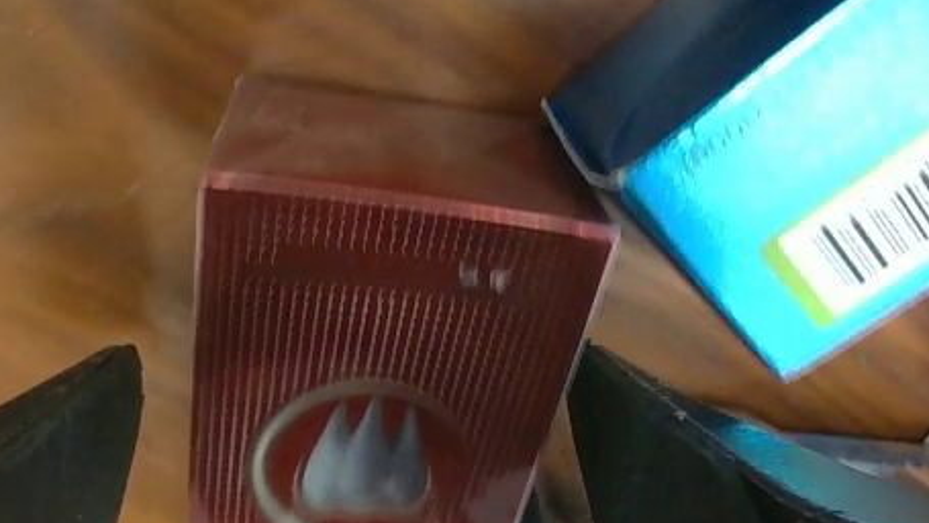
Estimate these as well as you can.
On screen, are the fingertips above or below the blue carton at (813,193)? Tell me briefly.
In the camera image, the fingertips are below the blue carton at (813,193).
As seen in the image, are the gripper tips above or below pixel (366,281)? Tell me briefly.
The gripper tips appear below pixel (366,281) in the image.
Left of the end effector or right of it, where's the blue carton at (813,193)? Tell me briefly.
Confirmed: right.
